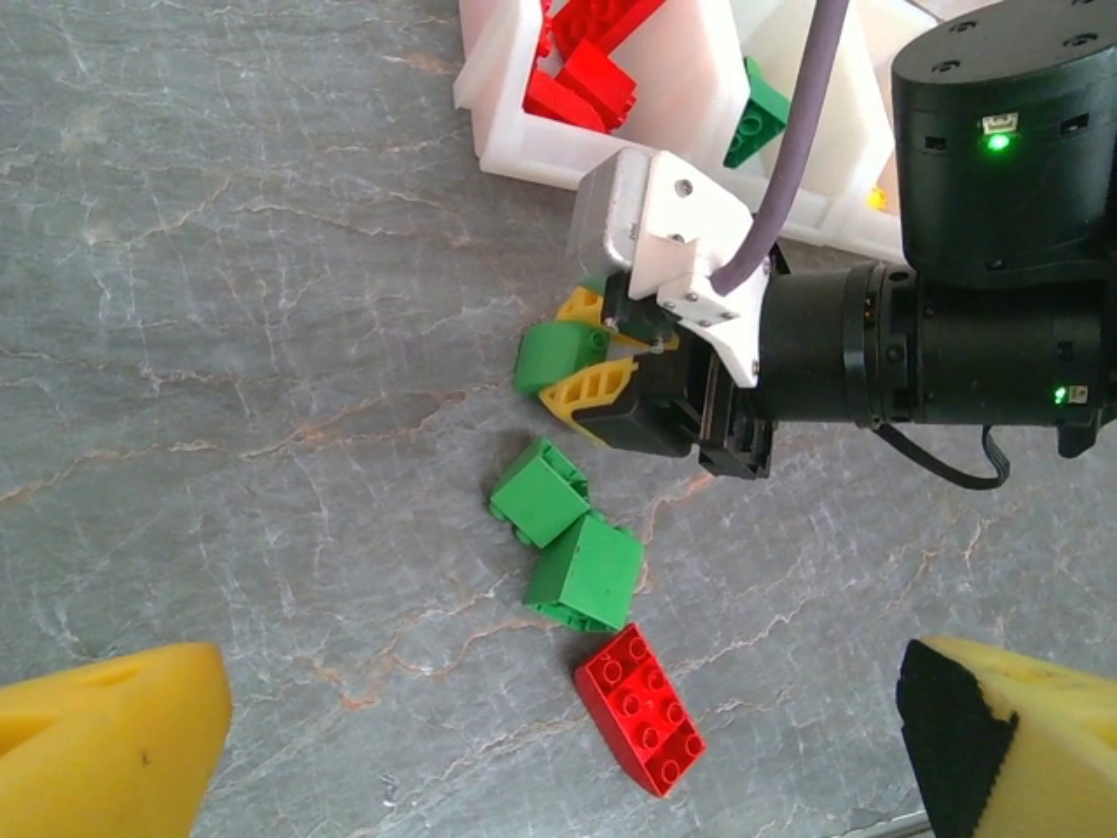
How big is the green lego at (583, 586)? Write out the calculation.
Actual size ≈ 4.9 cm
Opposite edges: (567, 626), (610, 526)
Size in the image = √((610 − 567)² + (626 − 526)²) = 109 px
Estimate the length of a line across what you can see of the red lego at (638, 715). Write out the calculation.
Actual size ≈ 3.7 cm
Opposite edges: (603, 736), (677, 693)
Size in the image = √((677 − 603)² + (736 − 693)²) = 86 px
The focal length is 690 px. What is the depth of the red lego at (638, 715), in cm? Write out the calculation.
Distance from the camera = focal length × actual size ÷ size in the image = 690 × 3.7 ÷ 86 = 29.7 cm
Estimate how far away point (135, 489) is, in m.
0.235
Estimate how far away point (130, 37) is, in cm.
28.0
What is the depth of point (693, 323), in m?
0.218
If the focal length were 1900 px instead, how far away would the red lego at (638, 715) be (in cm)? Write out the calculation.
Distance from the camera = focal length × actual size ÷ size in the image = 1900 × 3.7 ÷ 86 = 81.7 cm
